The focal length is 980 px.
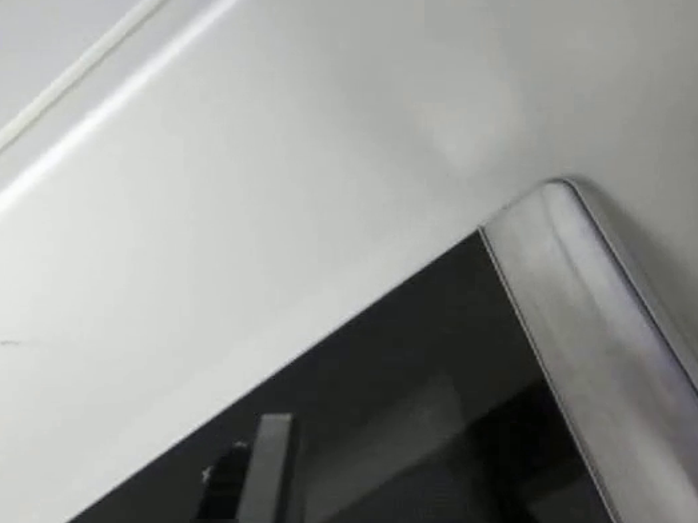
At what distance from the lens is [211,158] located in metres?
0.336

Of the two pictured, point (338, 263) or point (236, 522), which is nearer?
point (236, 522)

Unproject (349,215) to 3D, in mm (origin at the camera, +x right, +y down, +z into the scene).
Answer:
(0, -16, 362)

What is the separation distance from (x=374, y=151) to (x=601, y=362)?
0.108 metres

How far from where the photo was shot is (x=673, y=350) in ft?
0.956

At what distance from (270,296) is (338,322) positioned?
33 millimetres

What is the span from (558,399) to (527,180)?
9.6 cm

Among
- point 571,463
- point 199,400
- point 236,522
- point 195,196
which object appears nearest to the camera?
point 236,522

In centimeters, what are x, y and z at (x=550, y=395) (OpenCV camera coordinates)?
(6.5, 4.3, 31.1)

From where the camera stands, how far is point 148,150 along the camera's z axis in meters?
0.330

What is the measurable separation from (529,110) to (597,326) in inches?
3.28

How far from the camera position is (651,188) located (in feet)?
1.248

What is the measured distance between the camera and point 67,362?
1.257 feet

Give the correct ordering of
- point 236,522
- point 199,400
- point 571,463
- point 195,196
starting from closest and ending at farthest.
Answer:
point 236,522, point 571,463, point 195,196, point 199,400

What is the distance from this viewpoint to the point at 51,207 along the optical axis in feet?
1.106

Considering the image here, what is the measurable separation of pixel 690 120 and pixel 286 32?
155mm

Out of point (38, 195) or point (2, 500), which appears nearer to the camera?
point (38, 195)

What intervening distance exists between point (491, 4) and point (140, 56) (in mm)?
113

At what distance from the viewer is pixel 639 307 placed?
307 millimetres

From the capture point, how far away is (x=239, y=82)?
1.048ft

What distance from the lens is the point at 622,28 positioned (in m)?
0.332

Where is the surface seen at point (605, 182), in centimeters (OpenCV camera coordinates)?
(9.8, -3.0, 37.4)
